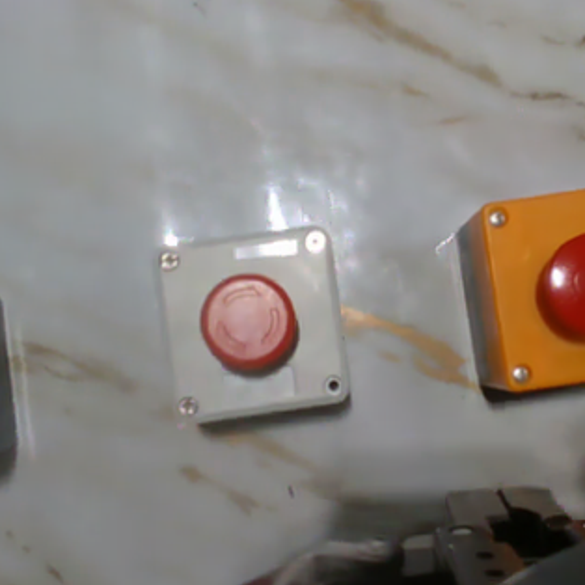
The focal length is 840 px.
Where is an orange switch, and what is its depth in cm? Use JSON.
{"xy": [576, 287], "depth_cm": 32.3}
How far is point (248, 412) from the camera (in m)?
0.332
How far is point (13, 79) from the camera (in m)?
0.400
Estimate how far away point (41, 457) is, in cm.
39.3
